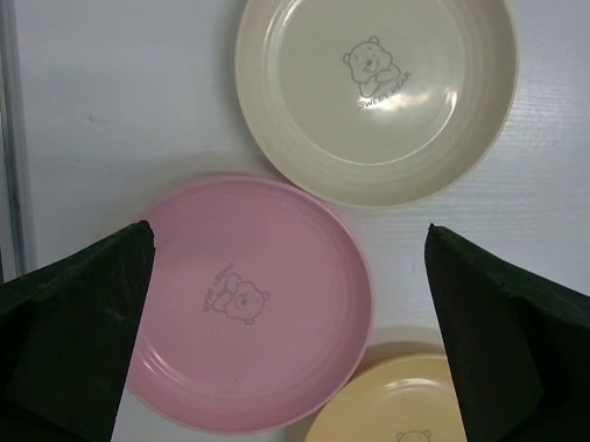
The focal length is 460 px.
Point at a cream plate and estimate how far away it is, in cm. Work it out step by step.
Position in the image: (376, 53)
Edge pixels: (236, 61), (515, 61)
Span in pixels = 515 - 236 = 279 px
Physical span ~ 20.6 cm
Distance from the camera = focal length * physical span / span in pixels = 460 * 20.6 / 279 = 34.0 cm
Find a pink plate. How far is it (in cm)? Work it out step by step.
Position in the image: (254, 329)
Edge pixels: (243, 432), (265, 179)
Span in pixels = sqrt((265 - 243)**2 + (432 - 179)**2) = 254 px
Physical span ~ 19.7 cm
Distance from the camera = focal length * physical span / span in pixels = 460 * 19.7 / 254 = 35.7 cm
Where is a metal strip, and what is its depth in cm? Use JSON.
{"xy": [6, 61], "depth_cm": 31.7}
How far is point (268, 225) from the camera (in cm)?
34.2
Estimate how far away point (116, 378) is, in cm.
11.8
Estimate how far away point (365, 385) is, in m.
0.36
